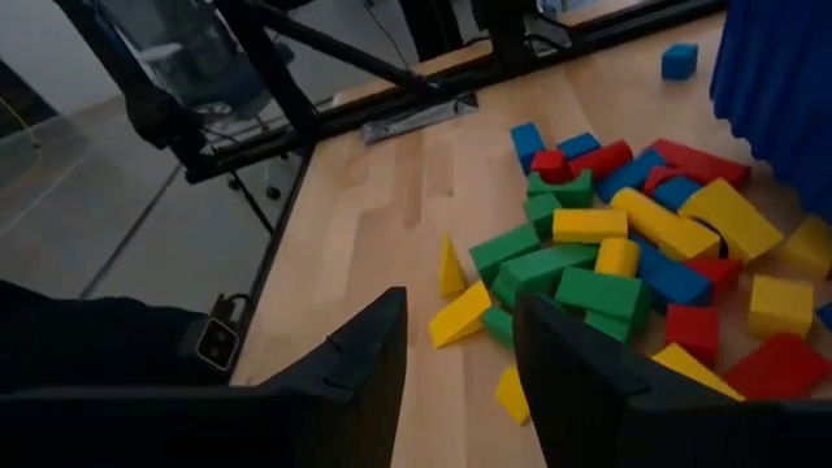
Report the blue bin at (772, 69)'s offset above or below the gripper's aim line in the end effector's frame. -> up by 6.2 centimeters
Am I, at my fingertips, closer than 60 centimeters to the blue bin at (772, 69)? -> yes
